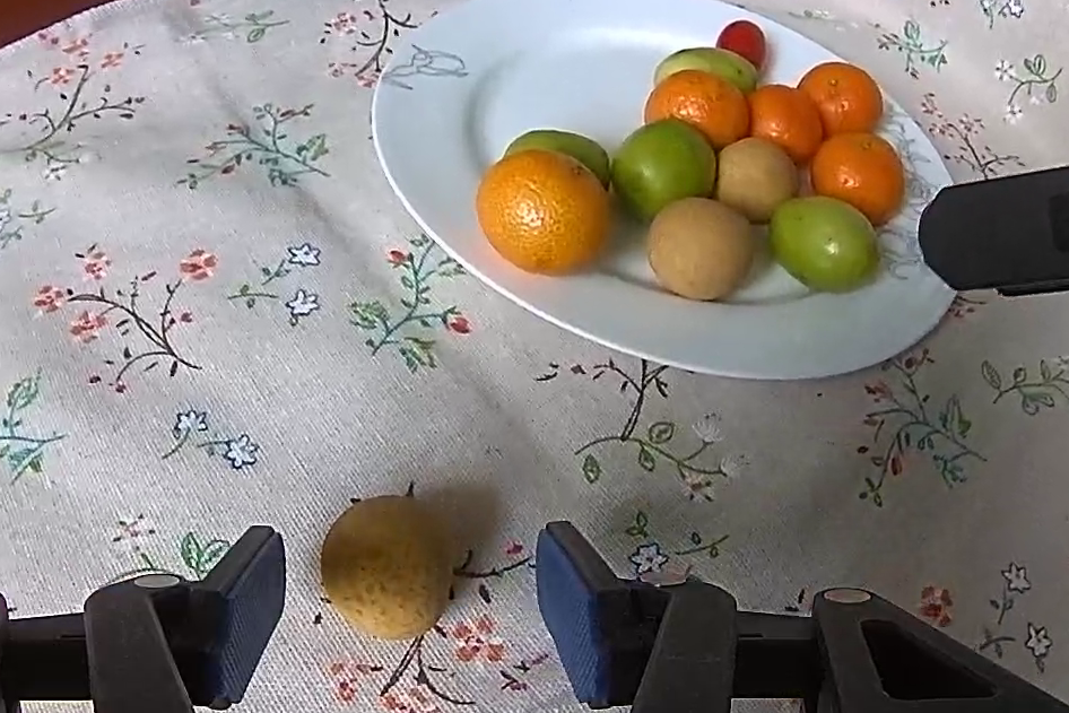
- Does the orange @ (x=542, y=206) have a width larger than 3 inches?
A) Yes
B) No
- B
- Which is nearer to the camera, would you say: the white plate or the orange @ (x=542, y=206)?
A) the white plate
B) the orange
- B
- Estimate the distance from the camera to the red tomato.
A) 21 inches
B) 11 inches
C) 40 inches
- B
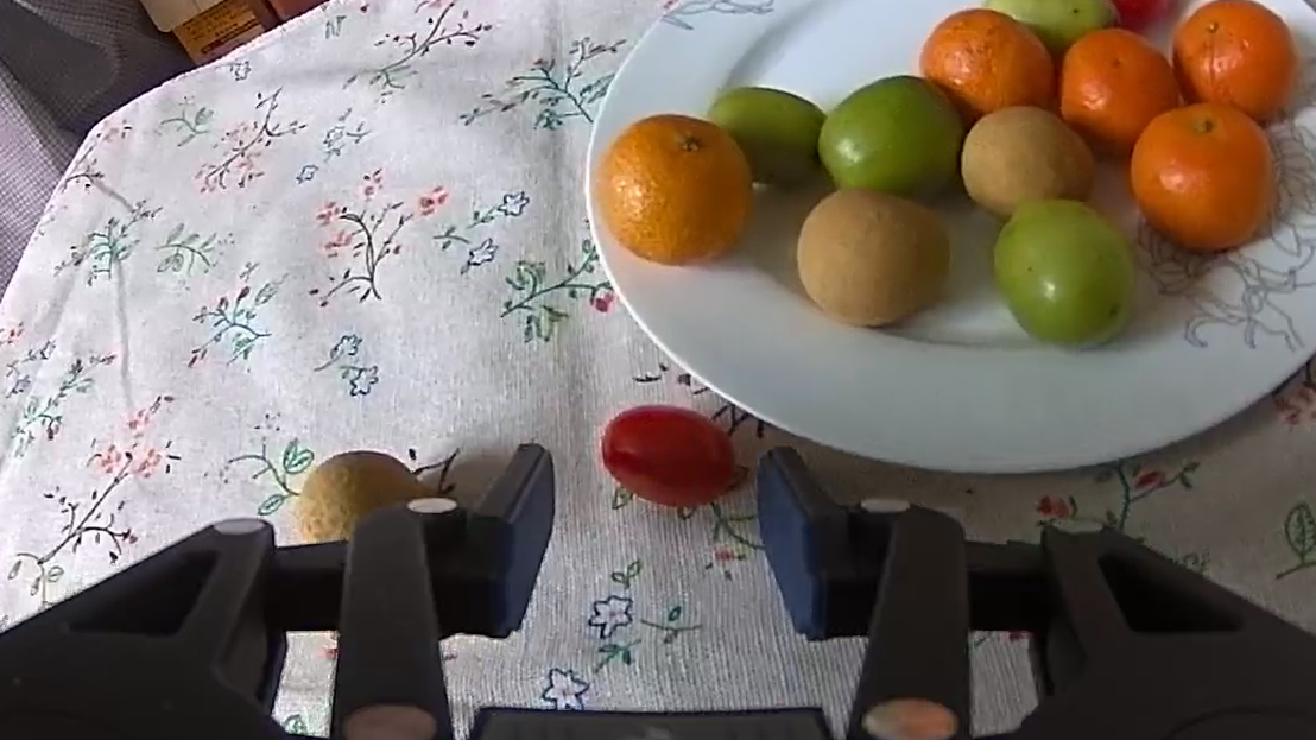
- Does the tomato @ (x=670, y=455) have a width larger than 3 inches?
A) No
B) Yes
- A
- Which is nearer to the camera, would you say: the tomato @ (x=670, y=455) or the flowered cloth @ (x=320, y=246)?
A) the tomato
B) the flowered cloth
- A
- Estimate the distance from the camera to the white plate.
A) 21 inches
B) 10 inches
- B
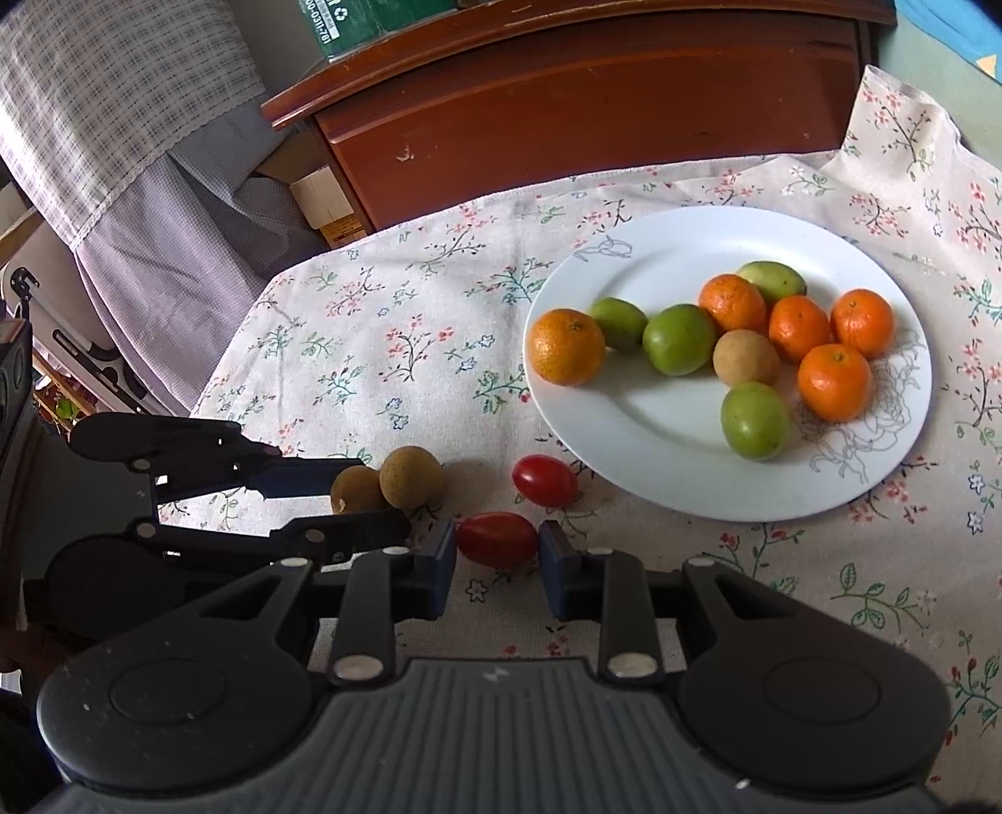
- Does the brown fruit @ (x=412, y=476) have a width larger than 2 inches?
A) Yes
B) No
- B
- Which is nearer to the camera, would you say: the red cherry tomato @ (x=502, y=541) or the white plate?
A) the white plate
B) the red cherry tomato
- B
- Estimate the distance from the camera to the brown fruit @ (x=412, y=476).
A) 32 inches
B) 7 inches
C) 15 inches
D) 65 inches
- B
